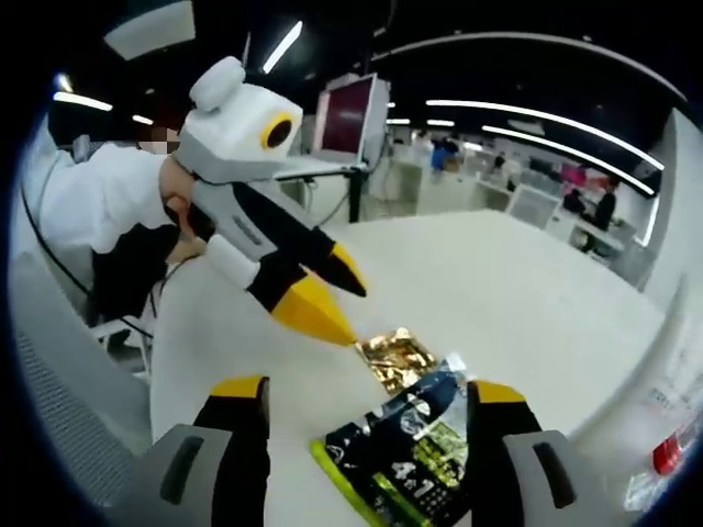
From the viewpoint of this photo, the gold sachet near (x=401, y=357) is 21.6 cm away.
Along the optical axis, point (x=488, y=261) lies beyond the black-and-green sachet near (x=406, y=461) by 30.2 cm.
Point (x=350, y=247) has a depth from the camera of 42.5 cm.
